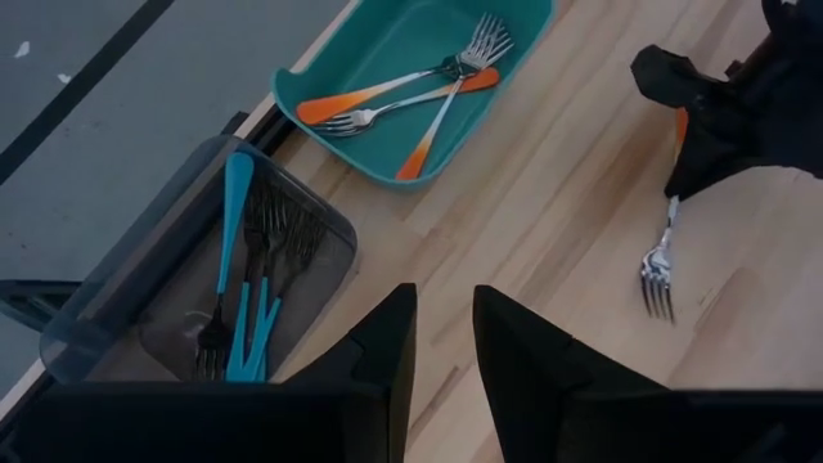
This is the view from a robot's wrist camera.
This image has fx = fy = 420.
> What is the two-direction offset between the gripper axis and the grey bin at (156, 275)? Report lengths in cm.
22cm to the left, 9cm down.
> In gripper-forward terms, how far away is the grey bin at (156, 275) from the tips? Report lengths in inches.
Approximately 8in.
